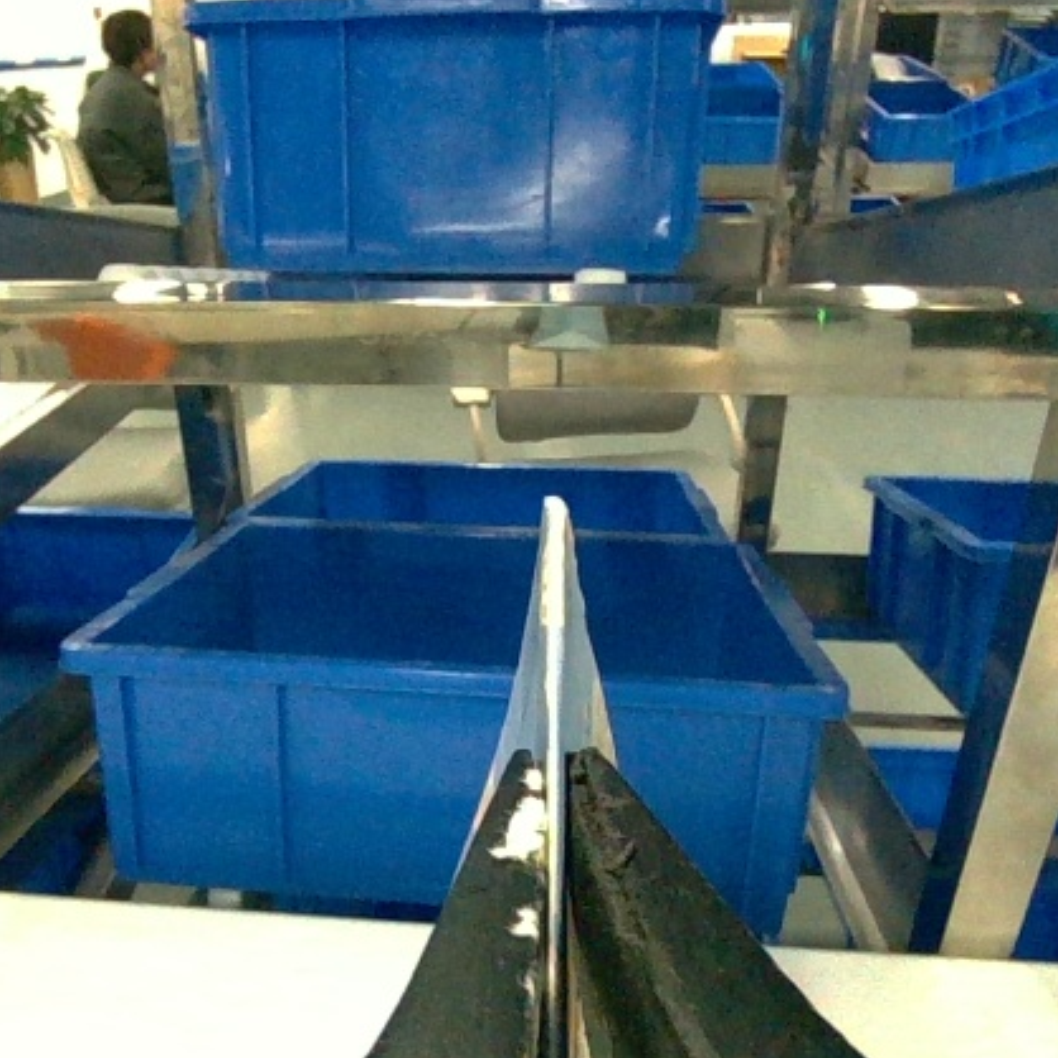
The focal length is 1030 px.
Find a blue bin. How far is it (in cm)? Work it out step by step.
Position in the image: (436, 132)
Edges: (213, 132), (699, 132)
Apparent size = 699 − 213 = 486 px
Actual size ≈ 32.0 cm
Distance from the camera = focal length × actual size / apparent size = 1030 × 32.0 / 486 = 67.8 cm
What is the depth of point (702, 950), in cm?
7.1
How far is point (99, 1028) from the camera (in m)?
0.516
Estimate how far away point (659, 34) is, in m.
0.630
